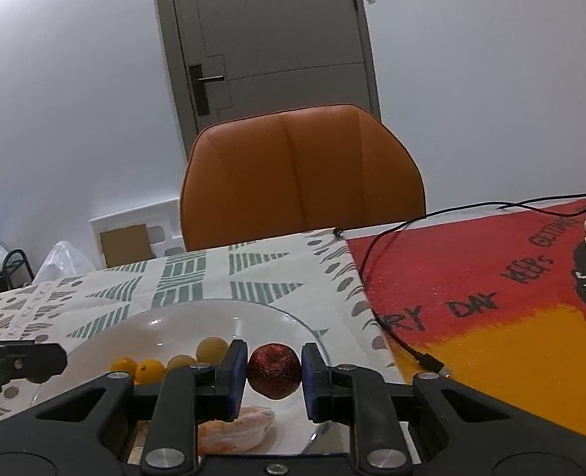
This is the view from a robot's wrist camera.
What's the spatial distance between the spot at pixel (x=163, y=206) and the spot at pixel (x=344, y=375)?
A: 0.6 m
B: 1.7 m
C: 1.0 m
D: 0.3 m
=> B
Okay, the spot at pixel (x=110, y=230) versus the spot at pixel (x=579, y=225): which one's closer to the camera?
A: the spot at pixel (x=110, y=230)
B: the spot at pixel (x=579, y=225)
=> B
The spot at pixel (x=163, y=206) or the spot at pixel (x=344, y=375): which one is nearer the camera?
A: the spot at pixel (x=163, y=206)
B: the spot at pixel (x=344, y=375)
=> B
From this vantage point, how far off is the spot at pixel (x=85, y=227)?
A: 1.1 m
B: 2.5 m
C: 1.7 m
=> C
i need the depth for the spot at pixel (x=131, y=249)
A: 1.7 m
B: 0.8 m
=> A
